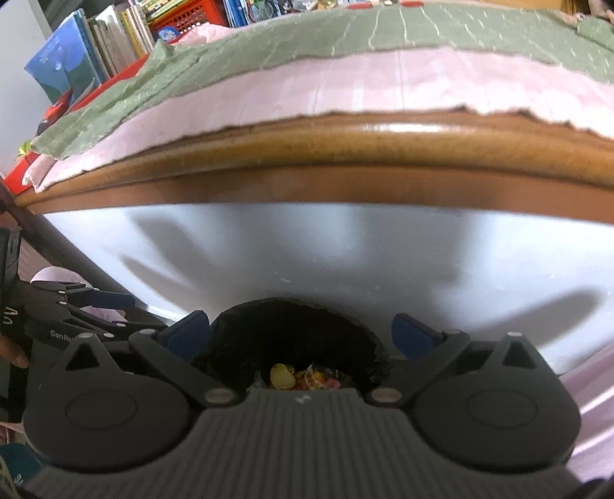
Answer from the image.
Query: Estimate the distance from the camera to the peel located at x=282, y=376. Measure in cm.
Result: 41.6 cm
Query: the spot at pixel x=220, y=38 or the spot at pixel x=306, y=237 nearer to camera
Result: the spot at pixel x=306, y=237
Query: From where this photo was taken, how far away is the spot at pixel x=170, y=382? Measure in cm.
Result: 6.1 cm
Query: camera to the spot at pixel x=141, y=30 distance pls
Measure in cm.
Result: 48.9 cm
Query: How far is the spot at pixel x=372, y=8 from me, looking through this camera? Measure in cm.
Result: 31.5 cm
